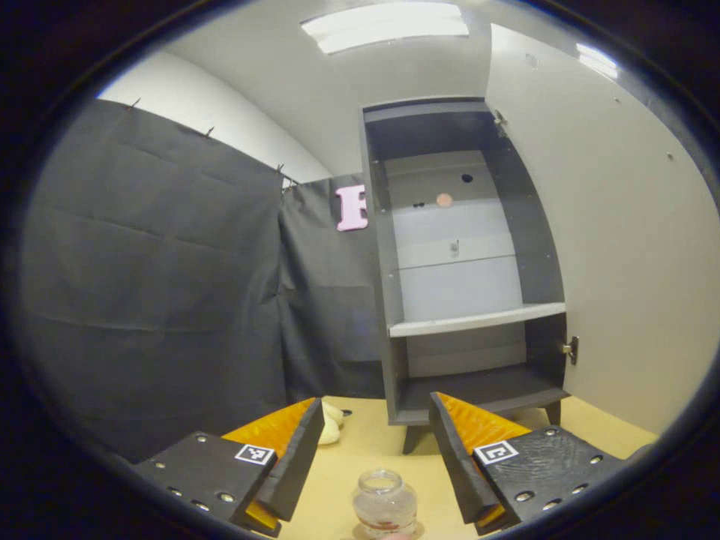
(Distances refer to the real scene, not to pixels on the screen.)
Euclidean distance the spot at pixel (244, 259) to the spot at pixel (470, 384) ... 1102 millimetres.
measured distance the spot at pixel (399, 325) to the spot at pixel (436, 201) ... 507 millimetres.
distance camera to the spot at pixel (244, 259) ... 1083 millimetres.
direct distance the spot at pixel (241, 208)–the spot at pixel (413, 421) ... 1254 millimetres.
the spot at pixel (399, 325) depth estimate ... 437 millimetres.
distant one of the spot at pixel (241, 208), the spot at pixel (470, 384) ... The spot at pixel (241, 208).
